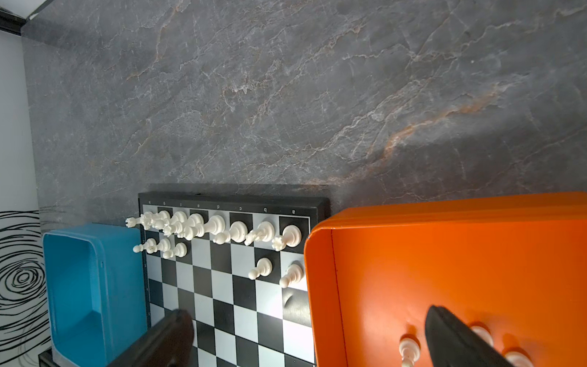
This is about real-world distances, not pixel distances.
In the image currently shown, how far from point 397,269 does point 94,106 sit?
51.2 centimetres

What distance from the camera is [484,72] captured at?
0.517 feet

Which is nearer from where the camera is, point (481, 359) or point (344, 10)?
point (481, 359)

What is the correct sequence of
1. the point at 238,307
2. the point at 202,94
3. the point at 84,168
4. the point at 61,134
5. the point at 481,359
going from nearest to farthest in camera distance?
the point at 481,359, the point at 238,307, the point at 202,94, the point at 84,168, the point at 61,134

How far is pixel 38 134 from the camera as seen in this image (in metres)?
0.561

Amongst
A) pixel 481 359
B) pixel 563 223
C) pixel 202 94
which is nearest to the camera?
pixel 481 359

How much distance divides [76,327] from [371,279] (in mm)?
537

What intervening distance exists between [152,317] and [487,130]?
43.5 centimetres

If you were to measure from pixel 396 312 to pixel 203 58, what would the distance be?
12.46 inches

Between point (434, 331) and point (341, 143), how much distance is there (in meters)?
0.152

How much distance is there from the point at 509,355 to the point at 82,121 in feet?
2.076

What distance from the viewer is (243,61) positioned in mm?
262

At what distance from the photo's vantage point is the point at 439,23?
169 mm

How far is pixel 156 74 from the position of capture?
0.338m

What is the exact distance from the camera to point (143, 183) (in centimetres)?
37.2

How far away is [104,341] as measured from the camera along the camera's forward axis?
33.8 centimetres

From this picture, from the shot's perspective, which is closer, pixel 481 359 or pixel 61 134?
pixel 481 359

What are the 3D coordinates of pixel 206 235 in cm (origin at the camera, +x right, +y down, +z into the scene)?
(-9.7, 5.5, 28.5)

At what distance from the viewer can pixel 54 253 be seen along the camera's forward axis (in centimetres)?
43.3

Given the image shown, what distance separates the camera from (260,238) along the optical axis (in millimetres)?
225

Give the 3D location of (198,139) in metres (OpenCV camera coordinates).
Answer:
(-0.114, -0.051, 0.305)

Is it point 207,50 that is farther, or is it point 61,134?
point 61,134

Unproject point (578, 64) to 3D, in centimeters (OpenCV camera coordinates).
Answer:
(17.0, -6.6, 13.5)
